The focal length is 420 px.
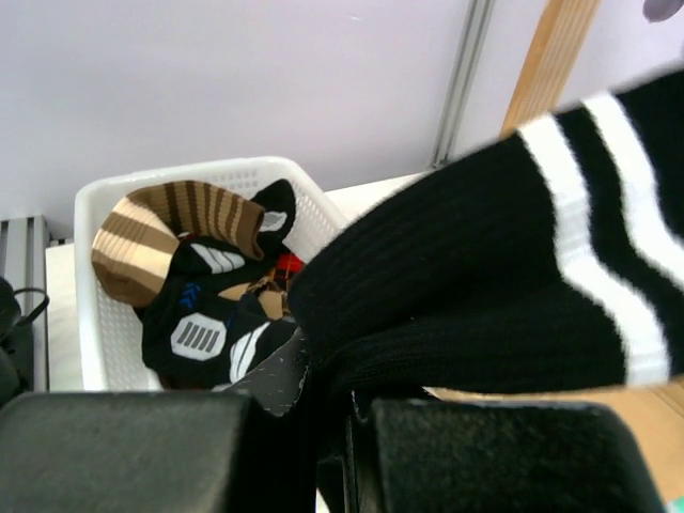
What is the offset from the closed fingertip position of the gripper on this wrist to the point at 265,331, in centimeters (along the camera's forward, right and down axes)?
(18.0, -5.6, 3.6)

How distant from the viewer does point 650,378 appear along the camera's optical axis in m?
0.08

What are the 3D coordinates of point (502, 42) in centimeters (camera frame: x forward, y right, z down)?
(70.4, 27.3, -37.0)

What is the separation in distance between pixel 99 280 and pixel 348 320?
36.7 centimetres

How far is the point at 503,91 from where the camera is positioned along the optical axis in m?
0.73

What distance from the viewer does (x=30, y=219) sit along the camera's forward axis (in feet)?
1.93

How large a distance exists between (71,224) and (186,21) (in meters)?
0.34

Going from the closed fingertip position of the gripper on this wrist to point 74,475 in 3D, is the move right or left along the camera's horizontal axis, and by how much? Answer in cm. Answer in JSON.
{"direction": "left", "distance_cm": 1.6}

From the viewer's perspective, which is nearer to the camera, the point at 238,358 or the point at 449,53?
the point at 238,358

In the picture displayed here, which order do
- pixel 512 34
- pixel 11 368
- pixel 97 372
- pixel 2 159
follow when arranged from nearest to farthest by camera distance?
pixel 97 372
pixel 11 368
pixel 2 159
pixel 512 34

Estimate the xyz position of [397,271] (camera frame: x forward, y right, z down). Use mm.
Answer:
(82, 11, 2)

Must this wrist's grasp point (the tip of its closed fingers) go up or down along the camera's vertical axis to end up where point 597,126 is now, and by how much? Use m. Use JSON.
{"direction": "up", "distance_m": 0.049}

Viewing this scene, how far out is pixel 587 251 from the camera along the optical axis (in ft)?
0.28

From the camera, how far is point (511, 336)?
7.7cm

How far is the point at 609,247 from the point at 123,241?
43.1cm

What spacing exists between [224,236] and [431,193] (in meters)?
0.43

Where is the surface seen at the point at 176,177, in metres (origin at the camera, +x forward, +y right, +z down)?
(0.519, -0.205, -0.102)

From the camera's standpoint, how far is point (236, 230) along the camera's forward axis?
18.22 inches

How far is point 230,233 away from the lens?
1.547 feet

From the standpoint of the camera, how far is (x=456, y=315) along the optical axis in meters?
0.08

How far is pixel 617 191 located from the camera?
0.09m

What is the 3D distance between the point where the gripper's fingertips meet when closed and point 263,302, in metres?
0.28

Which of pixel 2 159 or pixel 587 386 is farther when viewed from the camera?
pixel 2 159

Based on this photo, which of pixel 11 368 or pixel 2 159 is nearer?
pixel 11 368

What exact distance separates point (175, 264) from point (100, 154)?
0.27m

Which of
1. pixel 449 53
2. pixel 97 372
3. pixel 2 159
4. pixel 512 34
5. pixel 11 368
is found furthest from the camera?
pixel 449 53

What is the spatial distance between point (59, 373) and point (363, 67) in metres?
0.61
